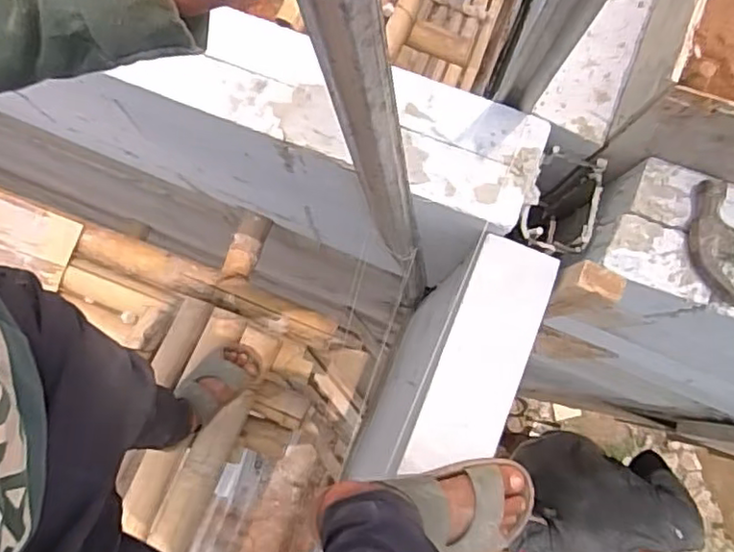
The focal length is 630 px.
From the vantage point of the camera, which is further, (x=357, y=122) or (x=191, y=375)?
(x=191, y=375)

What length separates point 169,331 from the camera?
1344 millimetres

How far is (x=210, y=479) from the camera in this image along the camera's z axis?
1.309m

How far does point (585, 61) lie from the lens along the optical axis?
2.654 feet

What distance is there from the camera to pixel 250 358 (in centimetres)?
129.9

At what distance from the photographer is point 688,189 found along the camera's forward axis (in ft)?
2.482

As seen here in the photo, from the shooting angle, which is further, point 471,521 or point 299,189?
point 299,189

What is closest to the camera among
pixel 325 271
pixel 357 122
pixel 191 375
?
pixel 357 122

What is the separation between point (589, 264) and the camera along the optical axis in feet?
2.453

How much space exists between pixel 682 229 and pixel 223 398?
0.895 m

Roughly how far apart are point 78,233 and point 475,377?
40.04 inches

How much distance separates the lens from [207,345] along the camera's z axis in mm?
1313

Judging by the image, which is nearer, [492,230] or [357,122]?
[357,122]

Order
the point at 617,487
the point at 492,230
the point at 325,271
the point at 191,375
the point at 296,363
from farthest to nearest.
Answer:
the point at 325,271, the point at 617,487, the point at 296,363, the point at 191,375, the point at 492,230

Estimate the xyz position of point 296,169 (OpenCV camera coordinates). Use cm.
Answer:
(-10.4, -15.6, 91.9)

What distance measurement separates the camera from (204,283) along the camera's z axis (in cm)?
142.2

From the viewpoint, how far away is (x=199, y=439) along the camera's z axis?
1.312m

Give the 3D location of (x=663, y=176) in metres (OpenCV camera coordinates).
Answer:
(0.361, -0.122, 0.764)

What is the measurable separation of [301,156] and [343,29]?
1.587 feet

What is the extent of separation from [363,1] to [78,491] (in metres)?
0.384

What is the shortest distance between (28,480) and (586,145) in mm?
707

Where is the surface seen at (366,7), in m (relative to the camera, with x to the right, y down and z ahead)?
(0.000, -0.153, 0.351)

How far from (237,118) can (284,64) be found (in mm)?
95
